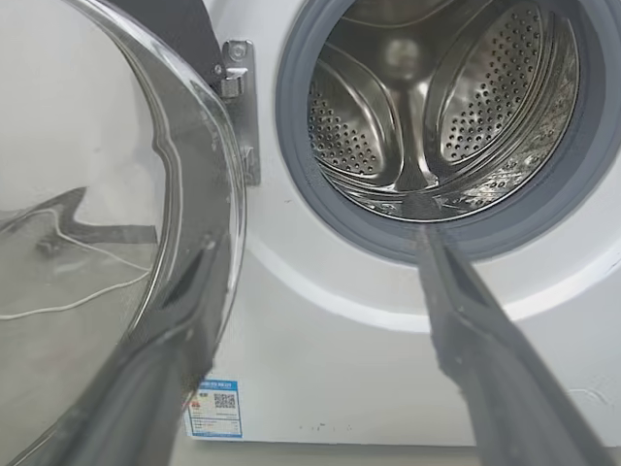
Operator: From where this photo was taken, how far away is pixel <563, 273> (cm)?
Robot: 52.4
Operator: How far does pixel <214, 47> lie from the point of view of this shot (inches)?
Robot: 14.9
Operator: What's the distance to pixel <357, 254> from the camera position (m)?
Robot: 0.534
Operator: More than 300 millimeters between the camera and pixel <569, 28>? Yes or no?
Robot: Yes
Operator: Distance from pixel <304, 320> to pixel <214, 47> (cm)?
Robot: 31.6
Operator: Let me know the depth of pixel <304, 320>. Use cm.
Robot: 55.9
